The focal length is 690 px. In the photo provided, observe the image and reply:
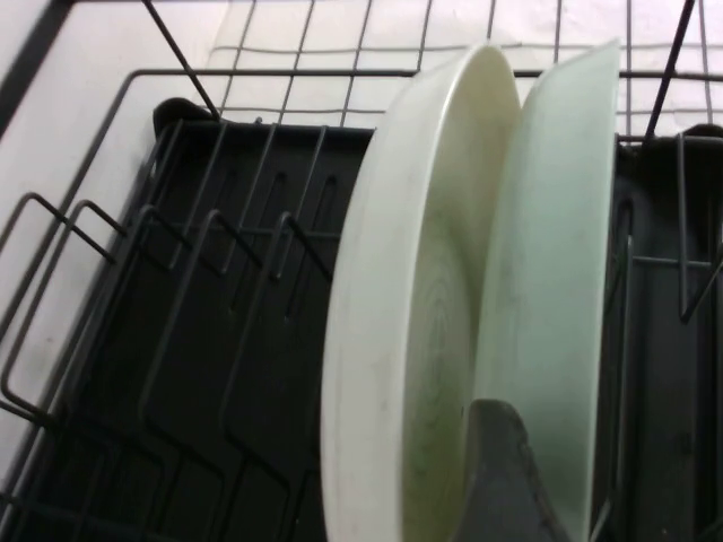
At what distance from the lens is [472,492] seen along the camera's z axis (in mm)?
84

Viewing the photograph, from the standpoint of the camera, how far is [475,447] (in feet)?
0.311

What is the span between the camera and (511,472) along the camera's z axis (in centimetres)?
8.9

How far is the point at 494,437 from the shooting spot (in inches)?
3.83
